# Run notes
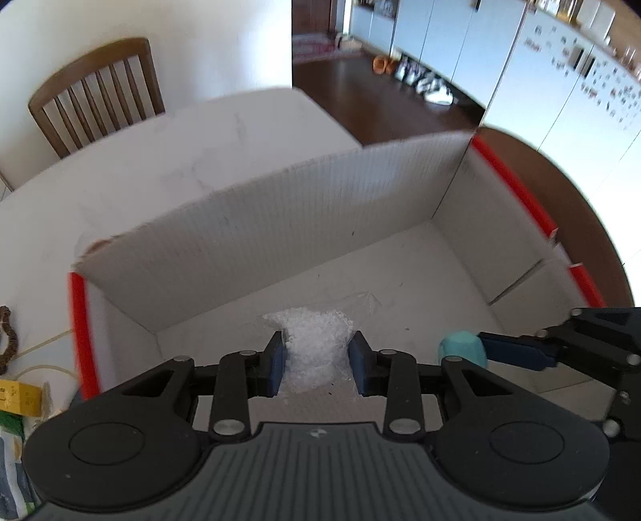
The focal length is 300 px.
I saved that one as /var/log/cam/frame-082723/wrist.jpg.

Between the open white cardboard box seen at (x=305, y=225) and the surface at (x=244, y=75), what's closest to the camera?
open white cardboard box seen at (x=305, y=225)
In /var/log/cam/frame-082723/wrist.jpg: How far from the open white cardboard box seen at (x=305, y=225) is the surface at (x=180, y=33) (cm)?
101.0
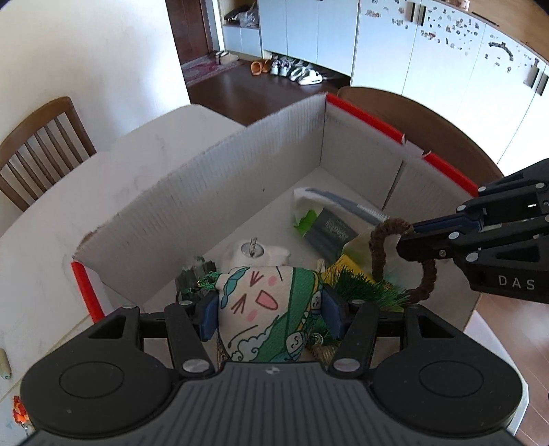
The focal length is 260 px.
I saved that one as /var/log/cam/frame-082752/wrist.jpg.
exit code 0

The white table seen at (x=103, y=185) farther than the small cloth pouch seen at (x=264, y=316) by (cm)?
21.5
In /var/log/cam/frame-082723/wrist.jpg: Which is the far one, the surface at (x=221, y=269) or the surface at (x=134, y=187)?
surface at (x=134, y=187)
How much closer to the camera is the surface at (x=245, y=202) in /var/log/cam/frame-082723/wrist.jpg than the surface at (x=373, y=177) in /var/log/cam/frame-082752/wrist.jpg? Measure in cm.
12.4
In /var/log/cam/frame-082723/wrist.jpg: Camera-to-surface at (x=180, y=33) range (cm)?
68.7
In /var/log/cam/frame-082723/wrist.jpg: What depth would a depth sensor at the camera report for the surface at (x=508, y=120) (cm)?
136.4
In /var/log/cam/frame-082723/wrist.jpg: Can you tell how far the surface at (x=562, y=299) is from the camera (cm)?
15.4
